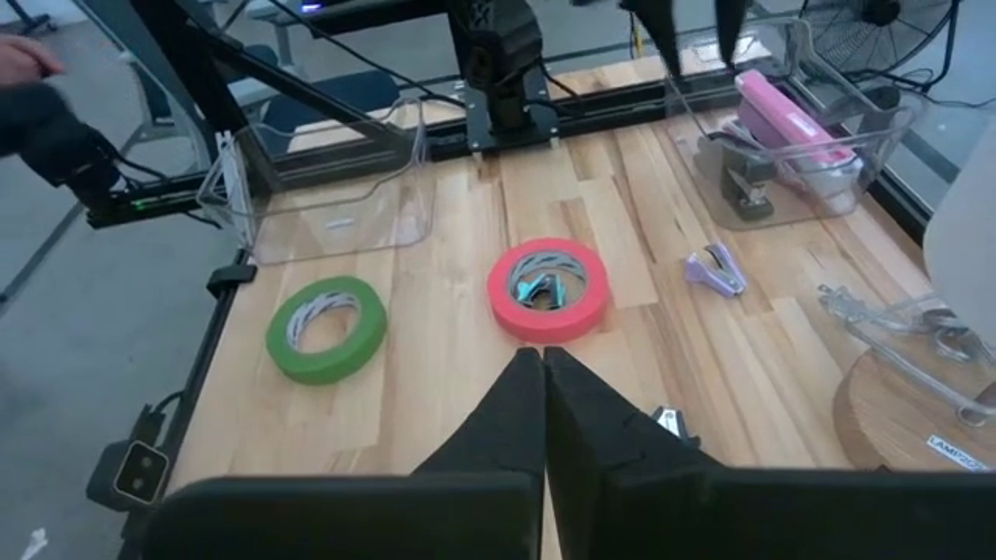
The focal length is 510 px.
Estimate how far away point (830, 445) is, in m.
0.375
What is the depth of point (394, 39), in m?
3.111
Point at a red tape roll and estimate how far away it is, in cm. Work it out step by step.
Pixel: (545, 327)
Endpoints: (487, 290), (609, 290)
Apparent size = 609 − 487 = 122 px
True size ≈ 11.8 cm
Depth = focal length × true size ÷ apparent size = 510 × 11.8 ÷ 122 = 49.3 cm
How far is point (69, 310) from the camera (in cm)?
198.5
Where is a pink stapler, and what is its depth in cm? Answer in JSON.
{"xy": [775, 122], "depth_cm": 53.9}
